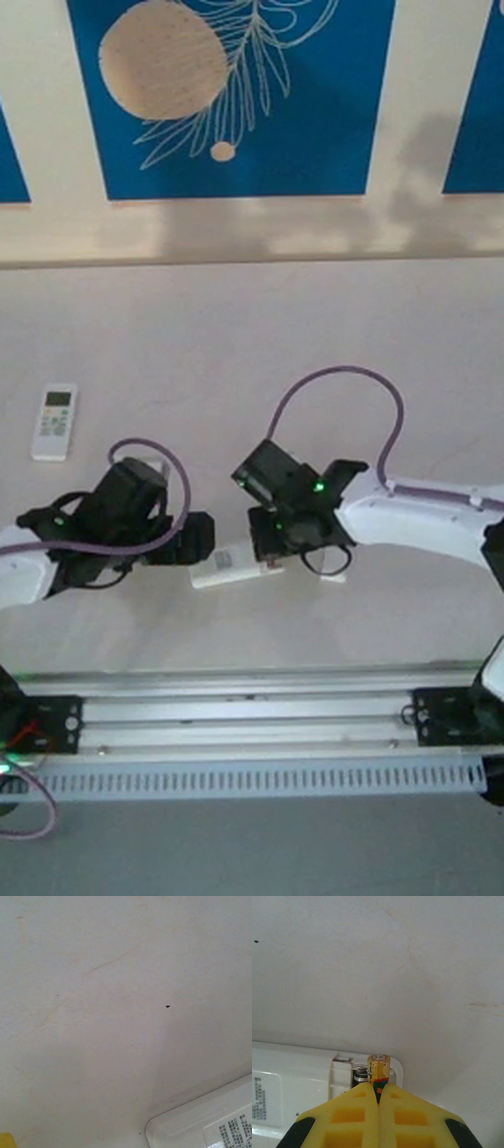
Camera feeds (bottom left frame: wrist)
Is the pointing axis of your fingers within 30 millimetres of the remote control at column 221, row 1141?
No.
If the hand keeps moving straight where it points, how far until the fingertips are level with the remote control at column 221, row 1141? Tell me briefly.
Roughly 36 millimetres ahead of the tips.
